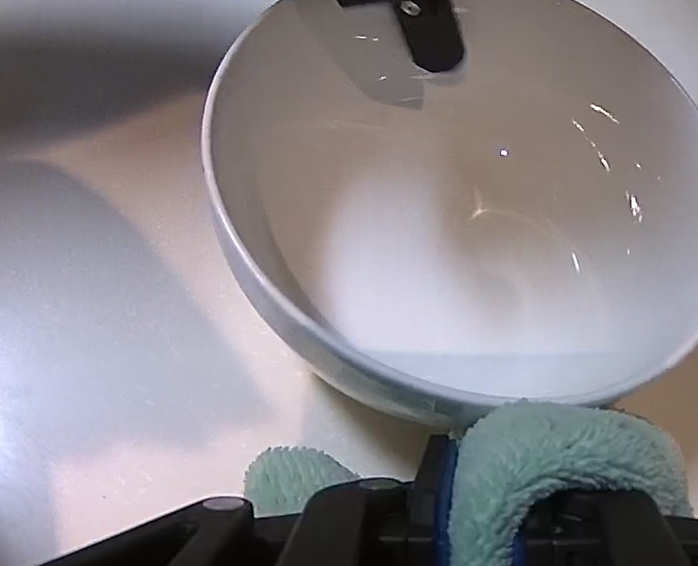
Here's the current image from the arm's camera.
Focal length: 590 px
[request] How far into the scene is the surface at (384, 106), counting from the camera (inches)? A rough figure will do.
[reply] Roughly 7 inches from the viewpoint.
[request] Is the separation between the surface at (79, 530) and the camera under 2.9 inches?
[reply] No.
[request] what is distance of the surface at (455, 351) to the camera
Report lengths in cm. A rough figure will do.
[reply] The depth is 17 centimetres.
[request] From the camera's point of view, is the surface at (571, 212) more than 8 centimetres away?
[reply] Yes.
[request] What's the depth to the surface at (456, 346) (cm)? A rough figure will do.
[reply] Its depth is about 17 centimetres.
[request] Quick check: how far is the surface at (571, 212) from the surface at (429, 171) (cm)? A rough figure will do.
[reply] 5 centimetres or so.
